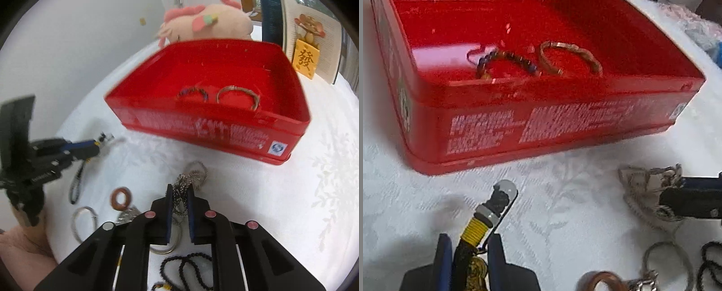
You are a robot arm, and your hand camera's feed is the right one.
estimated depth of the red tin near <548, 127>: 18 centimeters.
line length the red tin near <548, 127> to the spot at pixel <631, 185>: 9 centimeters.
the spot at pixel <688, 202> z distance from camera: 18 centimeters.
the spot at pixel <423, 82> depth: 12 centimeters.
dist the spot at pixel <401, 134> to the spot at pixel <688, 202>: 18 centimeters.
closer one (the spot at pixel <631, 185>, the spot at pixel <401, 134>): The spot at pixel <401, 134>.
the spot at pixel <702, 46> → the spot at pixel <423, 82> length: 101 centimeters.
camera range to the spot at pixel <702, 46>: 88 centimeters.
